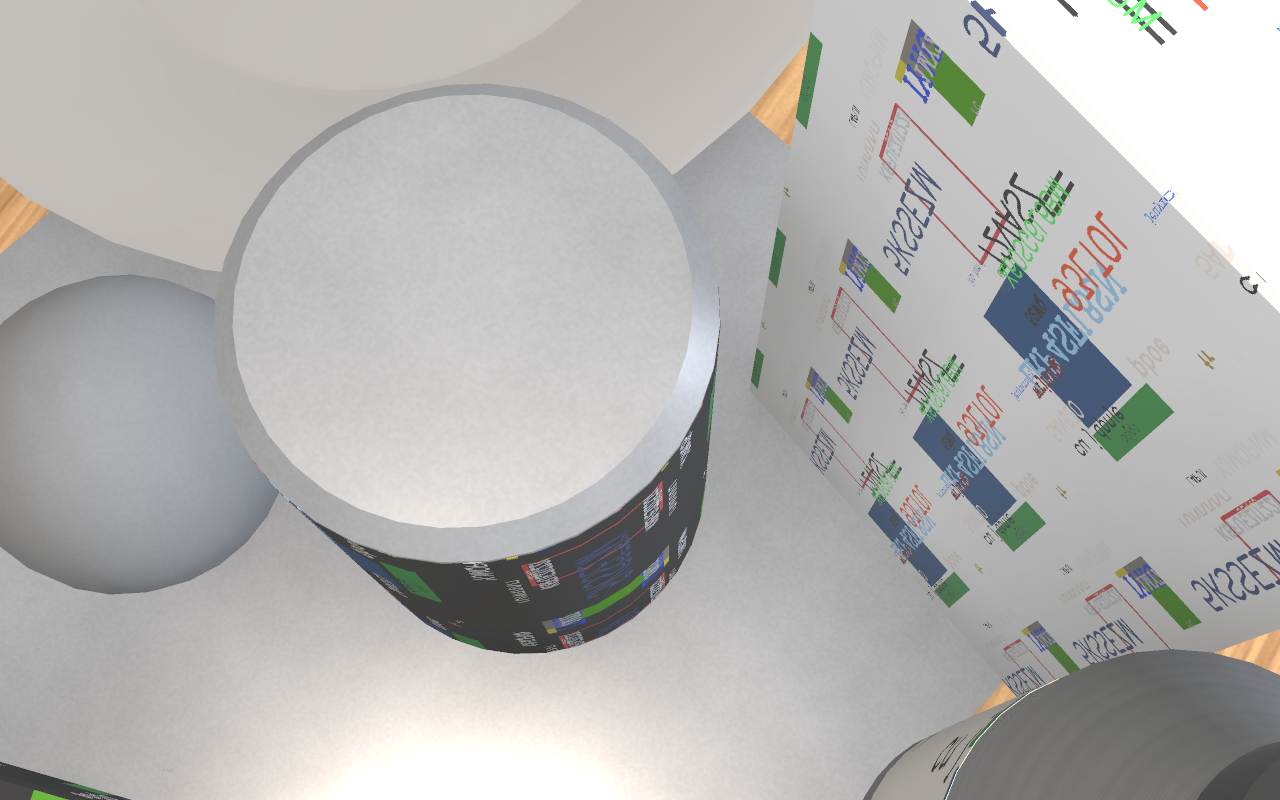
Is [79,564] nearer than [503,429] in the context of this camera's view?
No

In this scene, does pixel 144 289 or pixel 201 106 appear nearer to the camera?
pixel 144 289

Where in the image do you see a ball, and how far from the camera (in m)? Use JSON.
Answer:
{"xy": [120, 439], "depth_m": 0.263}

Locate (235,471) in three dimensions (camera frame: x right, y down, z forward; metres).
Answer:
(-0.074, 0.013, 0.277)

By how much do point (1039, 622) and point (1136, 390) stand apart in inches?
3.81

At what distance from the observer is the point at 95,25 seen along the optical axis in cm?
34.5

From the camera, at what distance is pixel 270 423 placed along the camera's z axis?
0.690ft

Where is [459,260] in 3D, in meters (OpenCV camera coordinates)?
(-0.026, -0.020, 0.217)

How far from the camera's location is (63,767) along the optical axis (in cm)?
30.5

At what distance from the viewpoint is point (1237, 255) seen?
0.455 feet

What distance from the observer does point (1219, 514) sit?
17.5 centimetres

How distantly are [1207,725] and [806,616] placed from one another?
0.149 meters

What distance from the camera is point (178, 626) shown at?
313 millimetres

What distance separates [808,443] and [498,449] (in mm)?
117

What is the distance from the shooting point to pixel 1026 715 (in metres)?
0.187

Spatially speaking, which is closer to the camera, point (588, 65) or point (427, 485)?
point (427, 485)

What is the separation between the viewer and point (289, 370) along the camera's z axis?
0.698 ft

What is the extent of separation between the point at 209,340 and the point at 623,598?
0.090m
